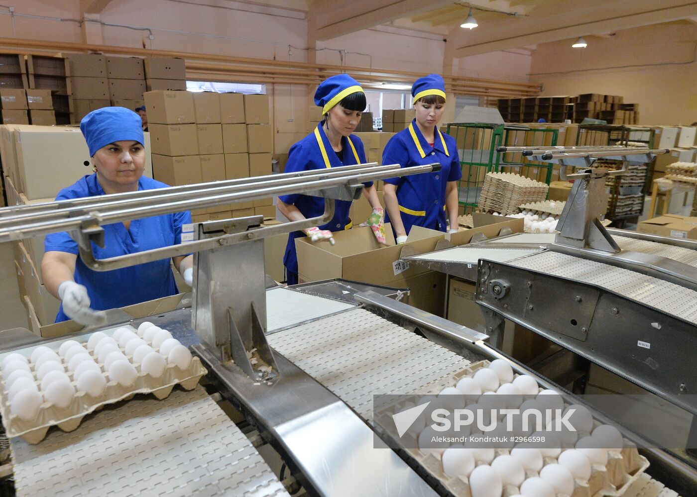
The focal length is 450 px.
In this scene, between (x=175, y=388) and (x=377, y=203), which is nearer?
(x=175, y=388)

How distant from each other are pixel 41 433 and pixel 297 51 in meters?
7.99

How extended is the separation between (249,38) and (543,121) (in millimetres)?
5709

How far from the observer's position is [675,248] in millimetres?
2074

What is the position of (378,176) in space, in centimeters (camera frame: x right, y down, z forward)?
(7, -16, 99)

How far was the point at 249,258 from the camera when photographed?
87 centimetres

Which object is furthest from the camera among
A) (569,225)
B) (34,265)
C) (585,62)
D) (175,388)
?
(585,62)

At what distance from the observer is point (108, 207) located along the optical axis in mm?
720

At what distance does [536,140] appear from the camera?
281 inches

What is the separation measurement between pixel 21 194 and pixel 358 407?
2.97 m

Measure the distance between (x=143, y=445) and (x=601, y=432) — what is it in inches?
28.8

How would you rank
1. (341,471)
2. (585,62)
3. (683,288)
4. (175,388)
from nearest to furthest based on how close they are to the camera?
1. (341,471)
2. (175,388)
3. (683,288)
4. (585,62)

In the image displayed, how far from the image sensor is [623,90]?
10117mm

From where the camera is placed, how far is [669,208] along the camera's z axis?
210 inches

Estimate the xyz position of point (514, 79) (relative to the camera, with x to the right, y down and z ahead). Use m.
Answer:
(4.22, -4.30, 11.41)

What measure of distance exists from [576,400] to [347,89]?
1.69 m

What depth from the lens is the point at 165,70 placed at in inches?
215

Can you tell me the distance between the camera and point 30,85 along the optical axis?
505 centimetres

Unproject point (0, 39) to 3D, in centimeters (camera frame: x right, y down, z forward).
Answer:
(-388, -234, 501)

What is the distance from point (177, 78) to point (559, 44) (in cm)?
949

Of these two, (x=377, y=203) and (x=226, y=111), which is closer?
(x=377, y=203)

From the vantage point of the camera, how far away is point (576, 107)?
30.7 ft

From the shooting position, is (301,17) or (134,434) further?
(301,17)
